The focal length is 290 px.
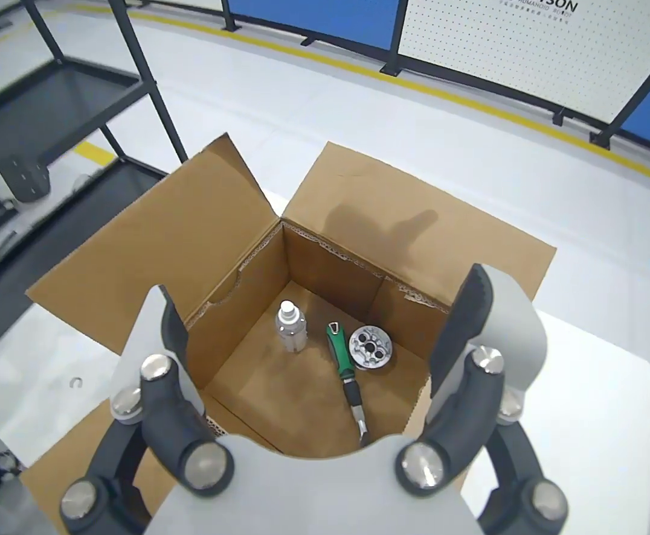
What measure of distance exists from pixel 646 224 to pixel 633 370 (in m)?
1.631

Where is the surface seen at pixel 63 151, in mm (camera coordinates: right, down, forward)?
(-481, -211, 508)

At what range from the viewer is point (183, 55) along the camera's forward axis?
2.058 m

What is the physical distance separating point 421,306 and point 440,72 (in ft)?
7.405

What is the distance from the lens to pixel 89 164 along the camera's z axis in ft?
4.849

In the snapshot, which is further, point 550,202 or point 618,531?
point 550,202

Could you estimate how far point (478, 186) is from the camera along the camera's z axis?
1509mm

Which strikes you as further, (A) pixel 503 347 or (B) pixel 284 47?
(B) pixel 284 47

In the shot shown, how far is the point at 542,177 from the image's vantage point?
5.096 feet

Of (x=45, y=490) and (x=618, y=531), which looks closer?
(x=45, y=490)

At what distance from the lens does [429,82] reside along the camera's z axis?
1.979 meters

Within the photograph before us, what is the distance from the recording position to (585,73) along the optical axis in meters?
1.510

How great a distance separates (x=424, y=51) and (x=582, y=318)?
1.915 metres

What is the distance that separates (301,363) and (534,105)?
2.348m

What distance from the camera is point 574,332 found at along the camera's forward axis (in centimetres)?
46.3

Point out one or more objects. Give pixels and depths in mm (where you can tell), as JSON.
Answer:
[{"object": "round metal disc", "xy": [371, 354], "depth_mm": 390}, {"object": "upright clear bottle", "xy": [290, 328]}]

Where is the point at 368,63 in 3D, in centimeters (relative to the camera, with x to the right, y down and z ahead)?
(32.4, -153.6, 207.3)

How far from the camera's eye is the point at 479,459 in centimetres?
38.8
